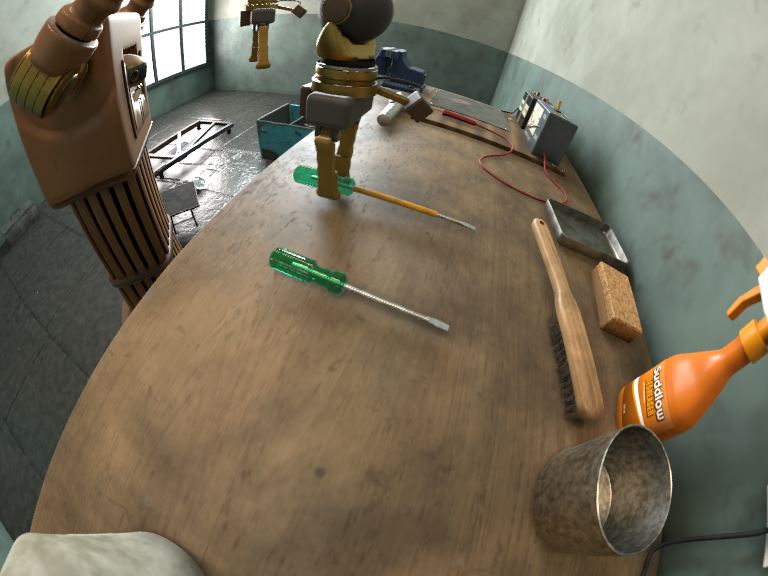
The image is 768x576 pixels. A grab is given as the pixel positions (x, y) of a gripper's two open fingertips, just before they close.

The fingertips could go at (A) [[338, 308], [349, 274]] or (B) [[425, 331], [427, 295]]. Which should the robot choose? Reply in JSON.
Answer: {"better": "A", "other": "off_balance"}

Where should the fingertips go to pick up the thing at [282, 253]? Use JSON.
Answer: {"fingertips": [[347, 309], [362, 281]]}

